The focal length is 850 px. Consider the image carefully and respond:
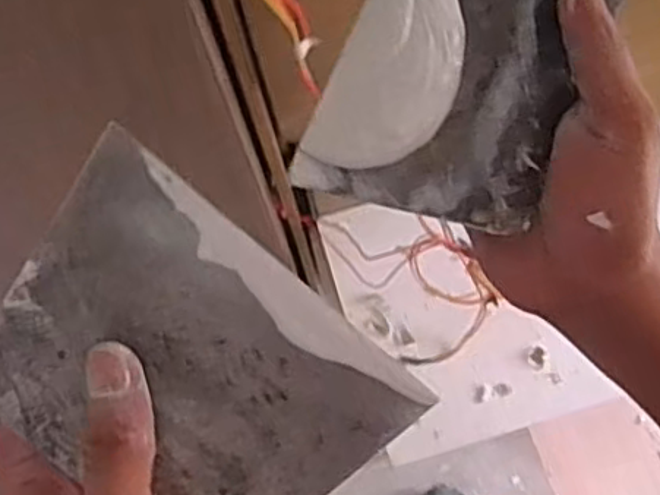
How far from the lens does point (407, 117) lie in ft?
0.997

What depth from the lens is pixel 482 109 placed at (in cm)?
32.2

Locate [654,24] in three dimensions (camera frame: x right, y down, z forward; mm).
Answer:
(665, -457, 1710)

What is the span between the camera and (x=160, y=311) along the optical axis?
0.292 metres

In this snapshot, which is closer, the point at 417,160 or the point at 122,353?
the point at 122,353

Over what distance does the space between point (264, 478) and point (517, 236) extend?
0.433 ft

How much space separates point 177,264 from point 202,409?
5.1cm

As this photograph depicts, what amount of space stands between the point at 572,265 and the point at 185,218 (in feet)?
0.486

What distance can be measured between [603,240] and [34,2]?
0.373m

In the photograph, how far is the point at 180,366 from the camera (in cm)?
29.4

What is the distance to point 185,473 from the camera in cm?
29.7

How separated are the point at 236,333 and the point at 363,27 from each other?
11.8cm

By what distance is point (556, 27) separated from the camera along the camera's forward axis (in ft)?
1.056

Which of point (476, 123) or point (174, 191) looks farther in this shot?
point (476, 123)

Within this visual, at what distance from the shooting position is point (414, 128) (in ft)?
1.001

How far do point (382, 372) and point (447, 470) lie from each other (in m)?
1.249

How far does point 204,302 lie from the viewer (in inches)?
11.59

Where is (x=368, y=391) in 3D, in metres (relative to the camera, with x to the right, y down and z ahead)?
(0.013, 0.050, 0.298)

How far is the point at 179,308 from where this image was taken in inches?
11.56

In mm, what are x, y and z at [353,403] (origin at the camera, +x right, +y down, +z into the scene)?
(8, 54, 299)
